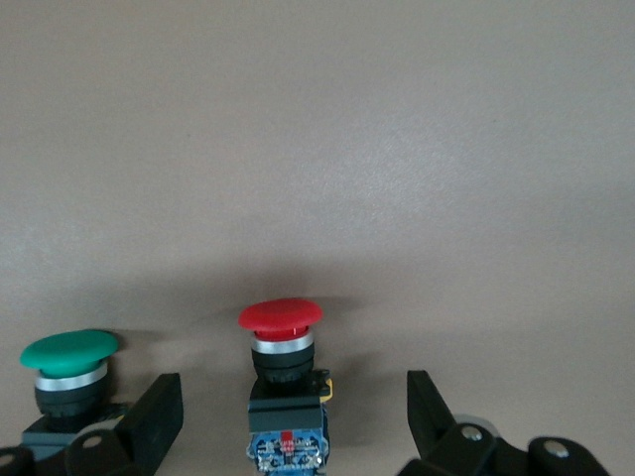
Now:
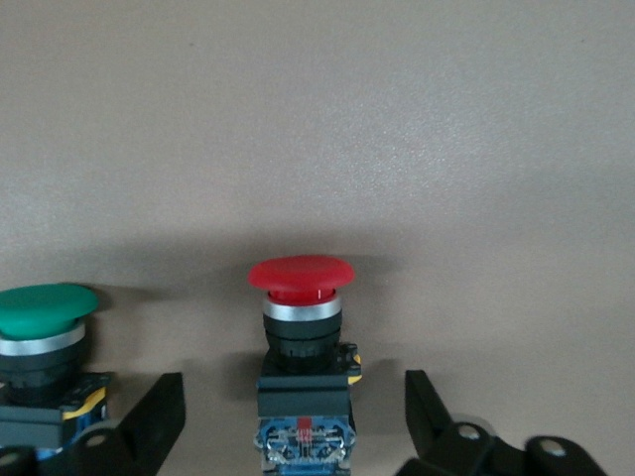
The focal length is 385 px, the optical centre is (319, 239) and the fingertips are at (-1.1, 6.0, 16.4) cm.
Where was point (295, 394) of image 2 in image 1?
[279, 412]
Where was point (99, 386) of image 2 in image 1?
[119, 414]
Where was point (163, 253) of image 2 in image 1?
[169, 301]
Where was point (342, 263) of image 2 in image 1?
[313, 304]
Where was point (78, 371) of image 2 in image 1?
[103, 402]
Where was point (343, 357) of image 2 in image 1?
[317, 381]
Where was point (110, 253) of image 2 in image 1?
[126, 303]
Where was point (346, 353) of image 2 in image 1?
[320, 377]
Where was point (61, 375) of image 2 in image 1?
[90, 405]
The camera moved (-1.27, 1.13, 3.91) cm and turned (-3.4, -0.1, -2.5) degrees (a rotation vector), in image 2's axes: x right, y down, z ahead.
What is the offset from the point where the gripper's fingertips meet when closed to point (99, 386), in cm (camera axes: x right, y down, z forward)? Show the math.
In image 1: (119, 414)
Lens distortion: small
Corrected for the turn = (119, 414) rotated by (3.4, 0.1, 2.5) degrees = (118, 378)
Shift in x = 118 - 99 = 19 px
Pixels from centre = 118 - 319 = -201 px
Depth = (focal length * move right - pixels from centre * move ahead) / shift = (385 * (-1.27) - (-201) * 3.91) / 19 = (-488.95 - (-785.91)) / 19 = 296.96 / 19 = 15.6 cm
Right of the camera = (x - centre x) * depth / focal length = (99 - 319) * 15.6 / 385 = -8.9 cm
Down from the camera = (y - centre y) * depth / focal length = (386 - 239) * 15.6 / 385 = 6.0 cm
From the fingertips = (right, down, depth) - fingertips = (-8.9, 6.0, 15.6) - (-1.1, 6.0, 16.4) = (-7.8, 0.0, -0.8) cm
Would closing now pinch that exact spot? no
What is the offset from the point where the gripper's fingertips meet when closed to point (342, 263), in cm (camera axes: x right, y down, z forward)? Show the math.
In image 1: (313, 304)
Lens distortion: small
Corrected for the turn = (313, 304) rotated by (3.4, 0.1, 2.5) degrees = (311, 280)
Shift in x = 311 - 342 = -31 px
Pixels from centre = 311 - 319 = -8 px
Depth = (focal length * move right - pixels from centre * move ahead) / shift = (385 * (-1.27) - (-8) * 3.91) / (-31) = (-488.95 - (-31.28)) / (-31) = -457.67 / (-31) = 14.8 cm
Right of the camera = (x - centre x) * depth / focal length = (342 - 319) * 14.8 / 385 = 0.9 cm
Down from the camera = (y - centre y) * depth / focal length = (263 - 239) * 14.8 / 385 = 0.9 cm
From the fingertips = (right, down, depth) - fingertips = (0.9, 0.9, 14.8) - (-1.1, 6.0, 16.4) = (2.0, -5.1, -1.6) cm
Would closing now pinch that exact spot? no
